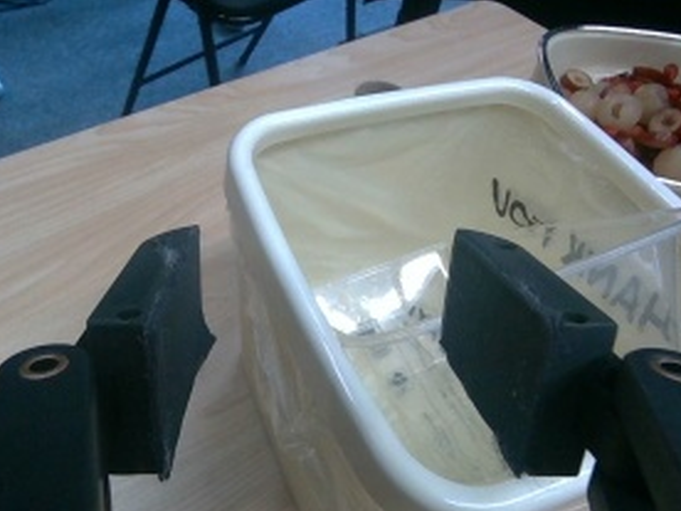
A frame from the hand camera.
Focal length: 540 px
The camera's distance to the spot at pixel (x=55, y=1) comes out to 161.3 cm.
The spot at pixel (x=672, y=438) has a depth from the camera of 6.2 cm.
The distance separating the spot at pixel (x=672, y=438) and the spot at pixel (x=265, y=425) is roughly 24.3 cm.
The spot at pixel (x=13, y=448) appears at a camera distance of 5.2 cm.
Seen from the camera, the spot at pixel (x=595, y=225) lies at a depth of 24.5 cm.
